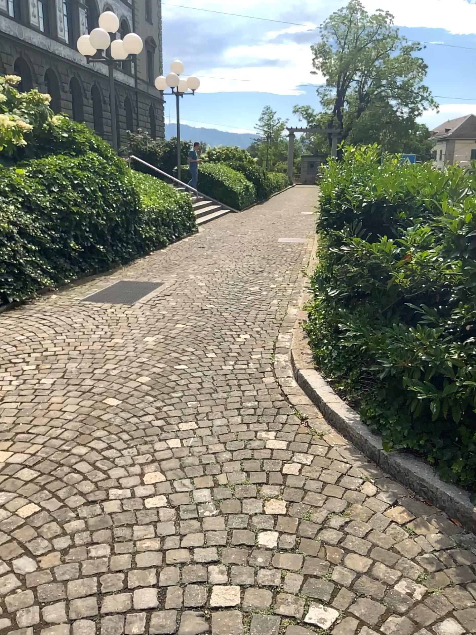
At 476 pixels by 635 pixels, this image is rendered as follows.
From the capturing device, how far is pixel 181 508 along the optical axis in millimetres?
2342

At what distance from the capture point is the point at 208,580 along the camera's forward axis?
6.22 ft

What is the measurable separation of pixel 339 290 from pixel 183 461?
1741mm

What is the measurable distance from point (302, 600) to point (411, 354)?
1395mm

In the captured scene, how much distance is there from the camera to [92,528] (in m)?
2.19

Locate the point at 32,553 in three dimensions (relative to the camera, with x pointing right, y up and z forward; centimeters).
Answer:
(-79, -93, 203)

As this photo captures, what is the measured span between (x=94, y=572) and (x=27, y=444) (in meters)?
1.16

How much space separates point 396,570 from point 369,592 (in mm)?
163

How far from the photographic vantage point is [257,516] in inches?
89.4

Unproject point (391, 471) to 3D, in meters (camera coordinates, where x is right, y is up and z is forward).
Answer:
(0.76, -0.79, 2.59)

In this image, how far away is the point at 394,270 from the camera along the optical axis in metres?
3.05

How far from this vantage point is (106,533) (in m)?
2.16

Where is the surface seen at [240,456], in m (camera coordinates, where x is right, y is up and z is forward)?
(0.02, -0.77, 2.80)

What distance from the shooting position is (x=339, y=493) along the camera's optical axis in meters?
2.43

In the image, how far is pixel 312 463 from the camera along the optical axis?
2.70m

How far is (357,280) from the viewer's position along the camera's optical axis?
3.63 meters

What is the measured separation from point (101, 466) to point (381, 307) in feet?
6.18
